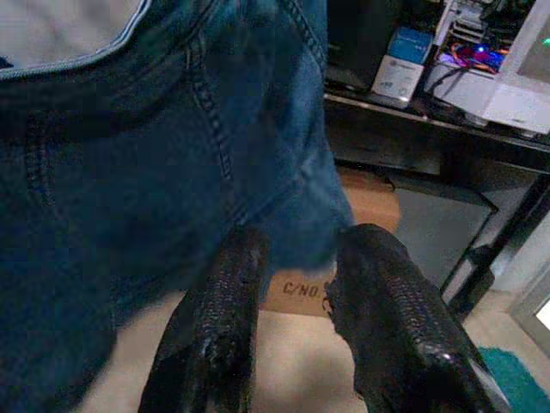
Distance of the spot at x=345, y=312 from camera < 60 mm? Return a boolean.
False

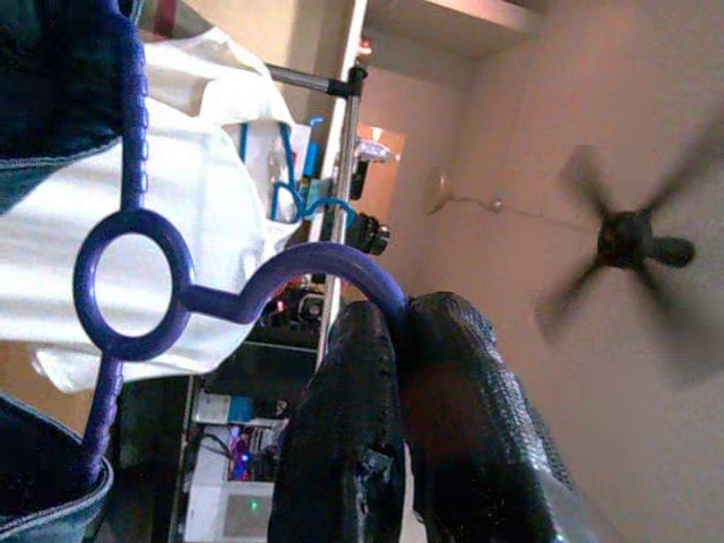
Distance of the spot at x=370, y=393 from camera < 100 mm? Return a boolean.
True

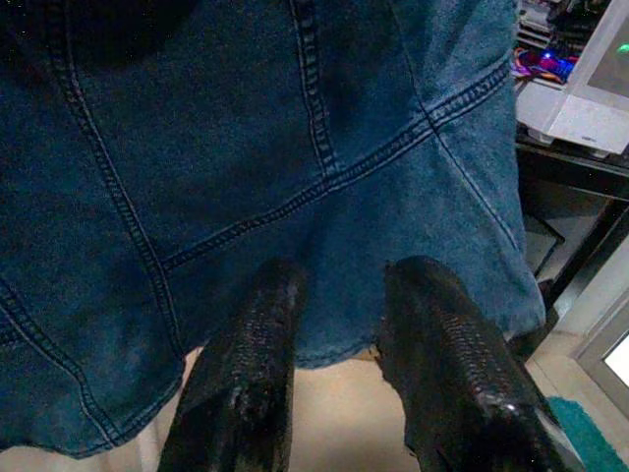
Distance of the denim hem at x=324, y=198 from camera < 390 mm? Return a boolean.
True

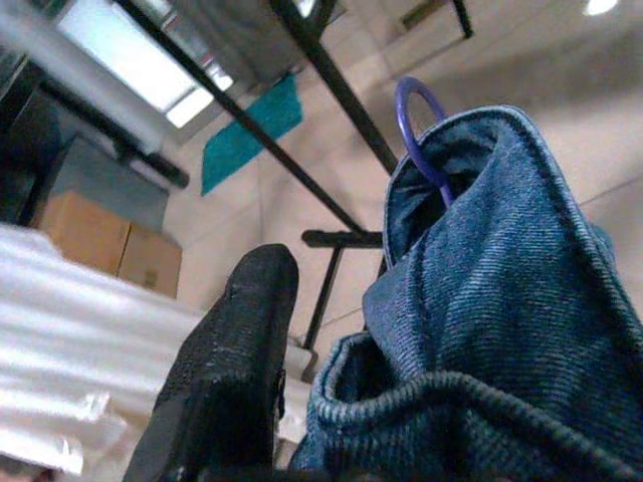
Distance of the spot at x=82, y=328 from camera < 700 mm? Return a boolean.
True

